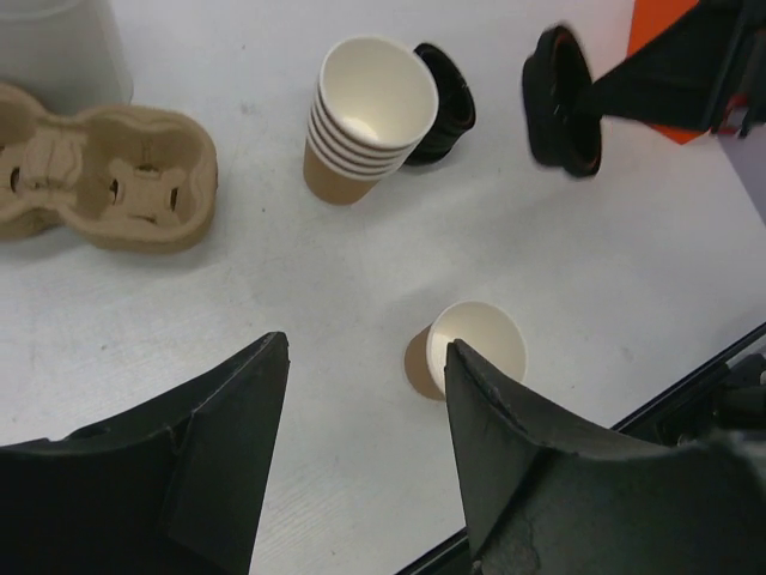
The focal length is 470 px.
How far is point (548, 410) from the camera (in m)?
0.088
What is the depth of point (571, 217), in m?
0.548
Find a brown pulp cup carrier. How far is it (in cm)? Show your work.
Position in the image: (126, 174)
Edges: (98, 245), (111, 107)
Apparent span = √((111 - 98)² + (245 - 107)²) = 139 px
Real span ≈ 10.3 cm
Depth = focal length × real span / apparent span = 470 × 10.3 / 139 = 34.8 cm
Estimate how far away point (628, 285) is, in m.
0.552
